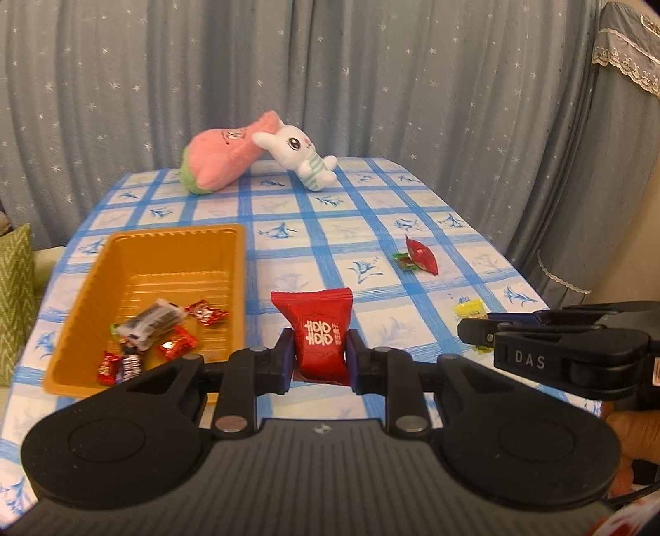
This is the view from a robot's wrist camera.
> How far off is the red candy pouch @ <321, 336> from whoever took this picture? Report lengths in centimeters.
About 14.3 cm.
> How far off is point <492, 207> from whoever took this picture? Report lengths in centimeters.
About 115.0 cm.
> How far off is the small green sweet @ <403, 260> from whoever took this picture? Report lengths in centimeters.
About 46.9 cm.
